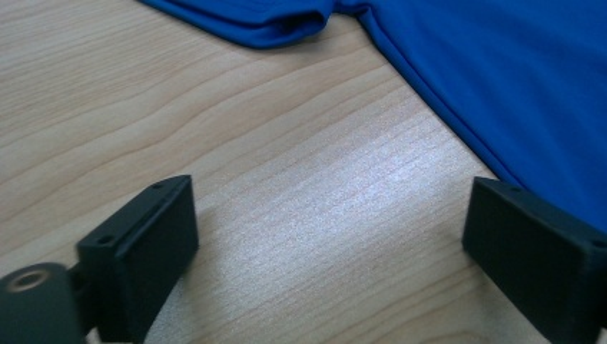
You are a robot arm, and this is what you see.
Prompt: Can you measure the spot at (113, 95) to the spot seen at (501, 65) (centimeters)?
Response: About 16.6 cm.

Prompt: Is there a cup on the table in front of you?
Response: No, there is no cup on the table.

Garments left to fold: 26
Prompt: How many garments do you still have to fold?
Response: 26 garments

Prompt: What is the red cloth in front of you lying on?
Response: The cloth is blue, and it's on a wood-grain surface.

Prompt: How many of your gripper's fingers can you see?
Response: Two fingers

